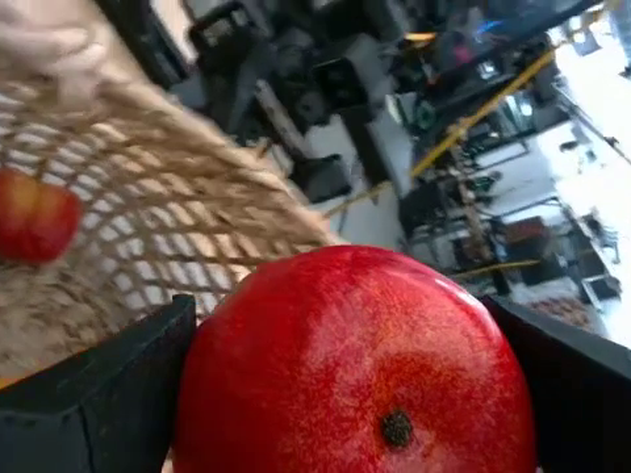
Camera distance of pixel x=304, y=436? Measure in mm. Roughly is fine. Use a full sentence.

The scene depth at pixel x=304, y=436 is 72mm.

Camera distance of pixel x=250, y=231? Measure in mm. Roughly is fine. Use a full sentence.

The scene depth at pixel x=250, y=231 is 267mm.

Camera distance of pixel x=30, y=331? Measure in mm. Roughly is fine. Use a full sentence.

The scene depth at pixel x=30, y=331 is 279mm.

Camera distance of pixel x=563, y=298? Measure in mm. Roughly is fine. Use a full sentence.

The scene depth at pixel x=563, y=298 is 4785mm.

